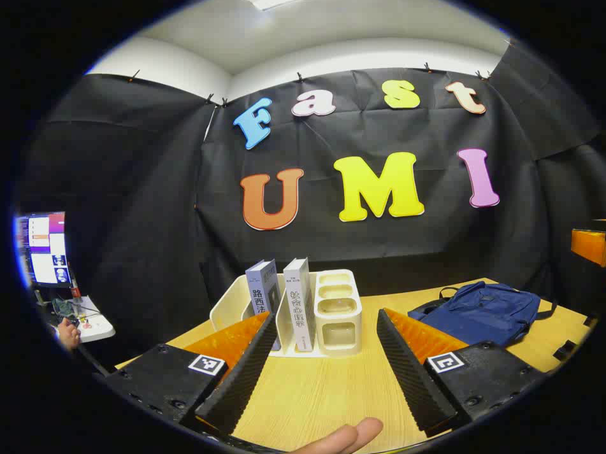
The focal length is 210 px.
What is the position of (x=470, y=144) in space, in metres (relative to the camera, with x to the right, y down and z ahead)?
(0.724, -0.428, 0.586)

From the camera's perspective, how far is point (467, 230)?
2.026 ft

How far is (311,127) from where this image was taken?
83.6 centimetres

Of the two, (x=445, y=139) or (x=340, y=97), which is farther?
(x=340, y=97)

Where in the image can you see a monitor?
(42, 249)

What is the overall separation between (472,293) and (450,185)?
492 millimetres

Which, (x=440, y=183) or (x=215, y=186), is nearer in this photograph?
(x=440, y=183)

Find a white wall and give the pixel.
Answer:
(364, 55)

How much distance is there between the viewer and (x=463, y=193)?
61.7cm

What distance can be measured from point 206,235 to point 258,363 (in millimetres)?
962

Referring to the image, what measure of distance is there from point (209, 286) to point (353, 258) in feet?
2.40

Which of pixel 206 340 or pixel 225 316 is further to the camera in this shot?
pixel 225 316

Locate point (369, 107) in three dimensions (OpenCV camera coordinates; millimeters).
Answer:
(293, -641, 749)

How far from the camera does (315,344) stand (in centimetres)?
41.5

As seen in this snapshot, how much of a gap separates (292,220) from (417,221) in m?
0.51

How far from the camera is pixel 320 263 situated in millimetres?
795

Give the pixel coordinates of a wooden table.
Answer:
(314, 399)

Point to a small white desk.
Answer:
[93,323]

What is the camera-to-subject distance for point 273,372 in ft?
1.04

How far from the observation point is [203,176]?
952 mm

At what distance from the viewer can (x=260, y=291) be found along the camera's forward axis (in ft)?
1.28
